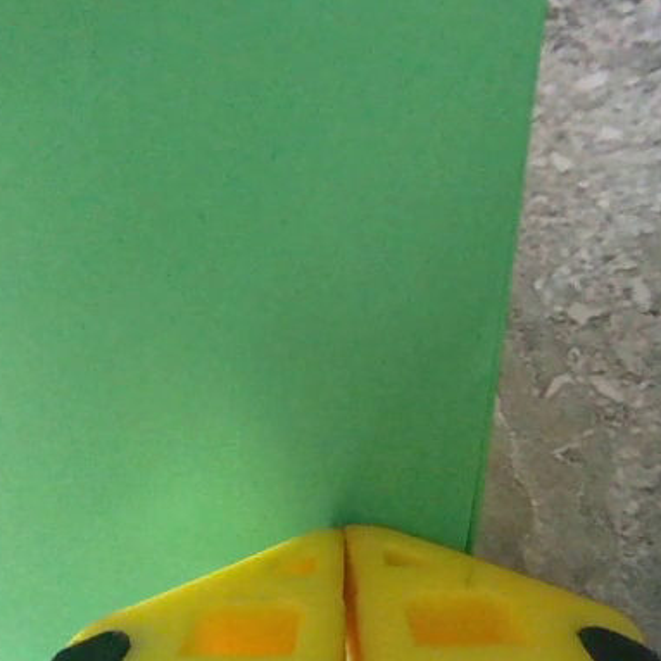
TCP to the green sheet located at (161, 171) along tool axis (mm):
10
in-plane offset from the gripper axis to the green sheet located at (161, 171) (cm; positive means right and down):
-2.4, -5.2
